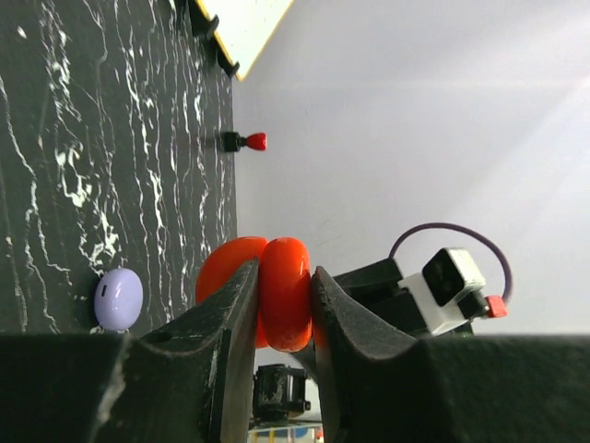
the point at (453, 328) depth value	31.9 cm.
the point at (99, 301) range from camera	26.5 cm.
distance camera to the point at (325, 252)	83.0 cm.
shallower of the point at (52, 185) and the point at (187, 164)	The point at (52, 185).
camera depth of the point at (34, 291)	21.3 cm.
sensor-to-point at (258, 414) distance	56.1 cm.
